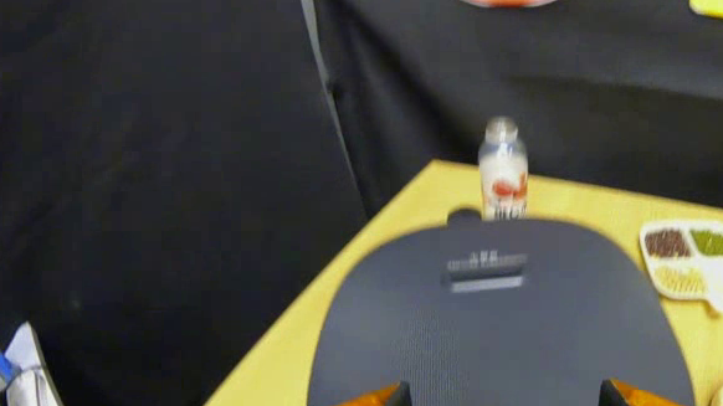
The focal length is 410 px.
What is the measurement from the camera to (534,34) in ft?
1.823

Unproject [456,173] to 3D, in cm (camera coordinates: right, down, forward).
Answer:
(15.8, -5.7, 65.0)

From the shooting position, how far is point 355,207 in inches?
43.67

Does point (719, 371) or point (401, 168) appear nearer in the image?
point (719, 371)

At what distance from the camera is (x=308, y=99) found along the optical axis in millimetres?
894

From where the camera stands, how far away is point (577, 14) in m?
0.499

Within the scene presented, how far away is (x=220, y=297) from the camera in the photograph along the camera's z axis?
2.838ft

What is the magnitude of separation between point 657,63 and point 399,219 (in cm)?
48.5

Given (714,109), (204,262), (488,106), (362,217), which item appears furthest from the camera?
(362,217)

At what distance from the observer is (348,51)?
0.821 m

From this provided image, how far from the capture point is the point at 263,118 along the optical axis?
2.741 feet

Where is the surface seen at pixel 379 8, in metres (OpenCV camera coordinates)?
(0.000, -0.430, 0.704)

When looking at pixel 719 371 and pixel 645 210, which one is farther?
pixel 645 210

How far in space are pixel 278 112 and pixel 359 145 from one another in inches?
8.80

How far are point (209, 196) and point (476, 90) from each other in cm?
57.9

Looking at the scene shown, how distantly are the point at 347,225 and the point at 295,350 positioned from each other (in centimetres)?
67.6

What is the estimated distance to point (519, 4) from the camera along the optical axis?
1.802 ft

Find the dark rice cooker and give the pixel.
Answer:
(500, 344)
